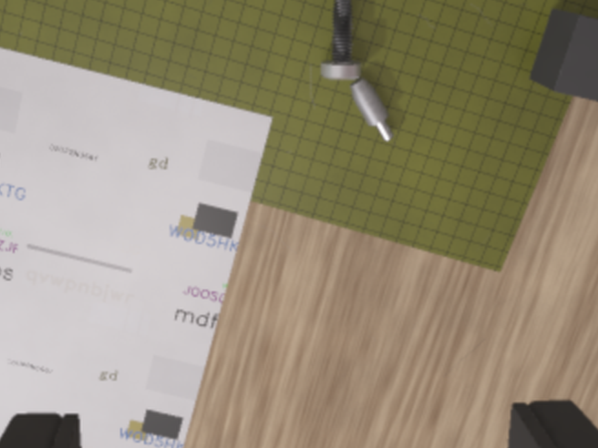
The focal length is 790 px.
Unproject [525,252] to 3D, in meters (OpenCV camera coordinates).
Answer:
(0.117, 0.014, 0.418)

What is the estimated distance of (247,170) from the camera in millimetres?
395

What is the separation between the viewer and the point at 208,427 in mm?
446

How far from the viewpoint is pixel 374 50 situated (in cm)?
37.8

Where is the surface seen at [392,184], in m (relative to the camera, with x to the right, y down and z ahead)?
(0.047, -0.020, 0.402)

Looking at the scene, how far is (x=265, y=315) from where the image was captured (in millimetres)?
424

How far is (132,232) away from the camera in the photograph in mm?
404

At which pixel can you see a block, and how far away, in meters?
[591,57], 0.349 meters

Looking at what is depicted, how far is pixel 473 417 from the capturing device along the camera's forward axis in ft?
1.477

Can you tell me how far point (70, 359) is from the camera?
42.7cm

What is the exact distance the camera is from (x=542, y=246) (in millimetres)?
417

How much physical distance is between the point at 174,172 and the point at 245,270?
0.064m

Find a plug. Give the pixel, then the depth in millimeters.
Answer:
(371, 106), 376 millimeters

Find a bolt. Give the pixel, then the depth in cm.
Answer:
(341, 22), 36.0 cm
